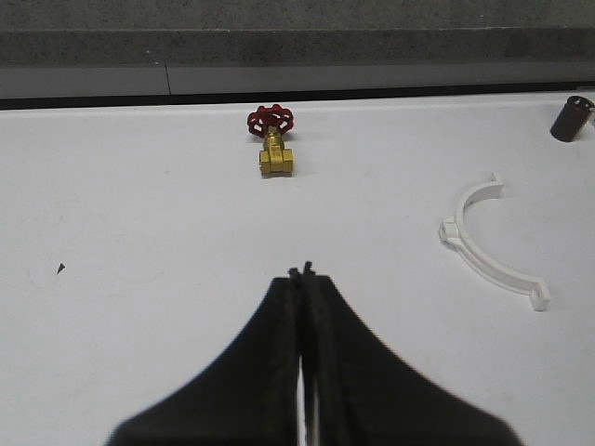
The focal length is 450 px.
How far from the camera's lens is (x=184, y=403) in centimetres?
6.4

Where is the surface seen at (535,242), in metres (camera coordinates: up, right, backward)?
(-0.039, 0.227, -0.440)

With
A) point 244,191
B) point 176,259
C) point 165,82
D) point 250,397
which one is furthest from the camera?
point 165,82

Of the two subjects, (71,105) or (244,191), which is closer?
(244,191)

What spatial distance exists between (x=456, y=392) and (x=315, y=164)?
0.262 meters

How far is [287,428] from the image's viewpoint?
65mm

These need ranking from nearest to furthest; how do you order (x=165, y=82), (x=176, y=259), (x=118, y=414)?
1. (x=118, y=414)
2. (x=176, y=259)
3. (x=165, y=82)

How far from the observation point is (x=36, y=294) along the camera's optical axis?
1.221 feet

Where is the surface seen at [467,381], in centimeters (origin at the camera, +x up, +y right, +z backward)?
(-13.4, 12.6, -34.4)

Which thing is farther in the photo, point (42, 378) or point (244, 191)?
point (244, 191)

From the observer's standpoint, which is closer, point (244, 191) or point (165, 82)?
point (244, 191)

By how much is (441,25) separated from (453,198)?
0.687 feet

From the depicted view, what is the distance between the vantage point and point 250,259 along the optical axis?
408mm

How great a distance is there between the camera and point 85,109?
53.8 centimetres

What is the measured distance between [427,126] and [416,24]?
11.9cm

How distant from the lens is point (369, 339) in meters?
0.088

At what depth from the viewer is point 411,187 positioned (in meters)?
0.485

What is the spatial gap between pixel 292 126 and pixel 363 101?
123 mm

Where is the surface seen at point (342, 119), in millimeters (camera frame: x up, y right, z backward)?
(102, 54, -558)

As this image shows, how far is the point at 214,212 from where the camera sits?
0.444 metres

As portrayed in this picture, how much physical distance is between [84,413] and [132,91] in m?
0.362

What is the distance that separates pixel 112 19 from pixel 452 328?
456 mm

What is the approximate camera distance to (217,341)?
35.3 cm
